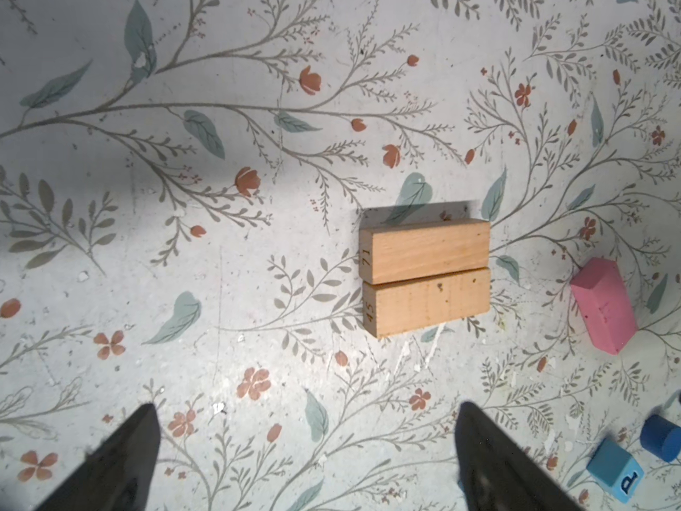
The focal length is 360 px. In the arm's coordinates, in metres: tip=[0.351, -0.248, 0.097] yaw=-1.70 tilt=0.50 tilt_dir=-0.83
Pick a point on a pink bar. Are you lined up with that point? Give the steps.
Pink bar: pixel (598, 288)
Where the gripper would land: (245, 317)
Offset right in the image: about 0.233 m
Offset up in the image: about -0.004 m
Image right, in the arm's axes = (cos(yaw), sin(yaw)) = (cos(-1.70), sin(-1.70)) = (-0.129, -0.992)
Image up, in the arm's axes = (-sin(yaw), cos(yaw)) = (0.992, -0.129)
Move = offset right * image right + offset up * image up = 0.233 * (-0.129, -0.992) + (-0.004) * (0.992, -0.129) = (-0.034, -0.231) m
Target = tip + move = (0.351, -0.248) + (-0.034, -0.231) = (0.317, -0.479) m
Distance to move = sqrt((-0.034)^2 + (-0.231)^2) = 0.233 m
Lined up (within 0.02 m)? 0.233 >= 0.02, so no
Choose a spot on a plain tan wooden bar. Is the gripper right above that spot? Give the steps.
Plain tan wooden bar: pixel (419, 250)
Where the gripper would land: (245, 317)
Offset right in the image: about 0.087 m
Offset up in the image: about 0.028 m
Image right, in the arm's axes = (cos(yaw), sin(yaw)) = (cos(-1.70), sin(-1.70)) = (-0.129, -0.992)
Image up, in the arm's axes = (-sin(yaw), cos(yaw)) = (0.992, -0.129)
Move = offset right * image right + offset up * image up = 0.087 * (-0.129, -0.992) + 0.028 * (0.992, -0.129) = (0.017, -0.090) m
Target = tip + move = (0.351, -0.248) + (0.017, -0.090) = (0.368, -0.338) m
Distance to move = sqrt(0.017^2 + (-0.090)^2) = 0.092 m
Lined up (within 0.02 m)? 0.092 >= 0.02, so no
